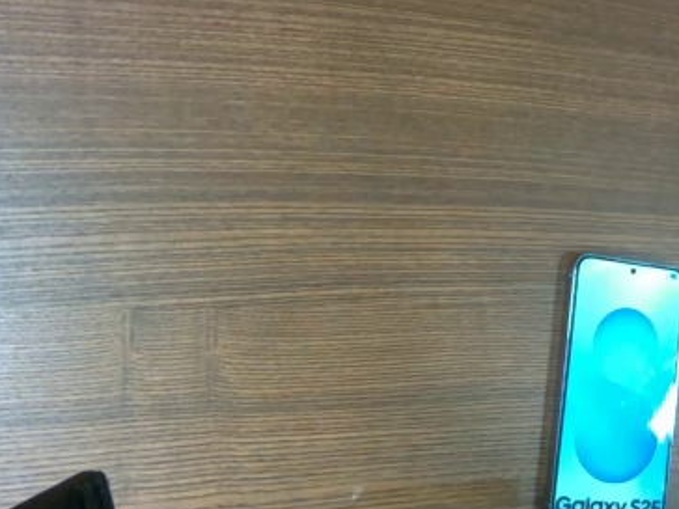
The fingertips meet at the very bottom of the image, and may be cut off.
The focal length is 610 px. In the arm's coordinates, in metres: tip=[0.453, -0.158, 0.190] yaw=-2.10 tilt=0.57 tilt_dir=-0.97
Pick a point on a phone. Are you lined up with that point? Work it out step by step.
Phone: pixel (622, 370)
Going straight down, the gripper lands at: (300, 382)
Error right in the image ≈ 0.172 m
Error up in the image ≈ 0.005 m
Image right, in the arm's axes = (cos(yaw), sin(yaw)) = (cos(-2.10), sin(-2.10)) = (-0.505, -0.863)
Image up, in the arm's axes = (-sin(yaw), cos(yaw)) = (0.863, -0.505)
Move = error right × image right + error up × image up = 0.172 × (-0.505, -0.863) + 0.005 × (0.863, -0.505) = (-0.083, -0.151) m
Target = tip + move = (0.453, -0.158) + (-0.083, -0.151) = (0.370, -0.309) m
Distance to move = √((-0.083)² + (-0.151)²) = 0.172 m
Lined up (within 0.02 m)? 0.172 ≥ 0.02, so no
